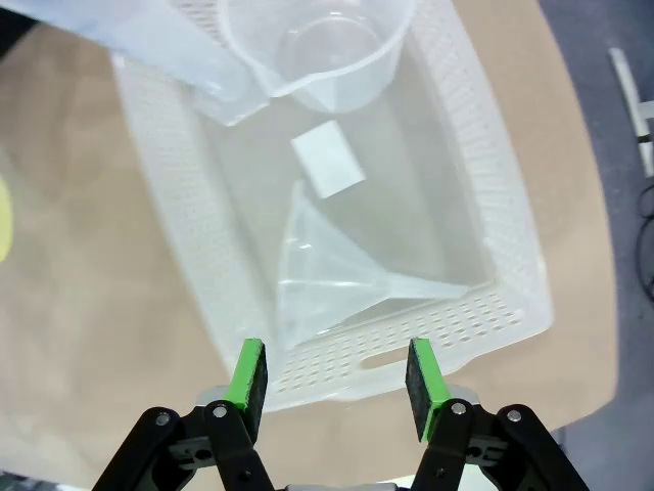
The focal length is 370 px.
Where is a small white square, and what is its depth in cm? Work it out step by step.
Position in the image: (327, 158)
Edge pixels: (311, 129), (343, 190)
Apparent size = √((343 − 311)² + (190 − 129)²) = 69 px
Actual size ≈ 5.2 cm
Distance = focal length × actual size / apparent size = 370 × 5.2 / 69 = 27.9 cm
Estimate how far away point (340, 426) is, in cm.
32.2
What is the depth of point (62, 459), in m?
0.403
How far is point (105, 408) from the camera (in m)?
0.356
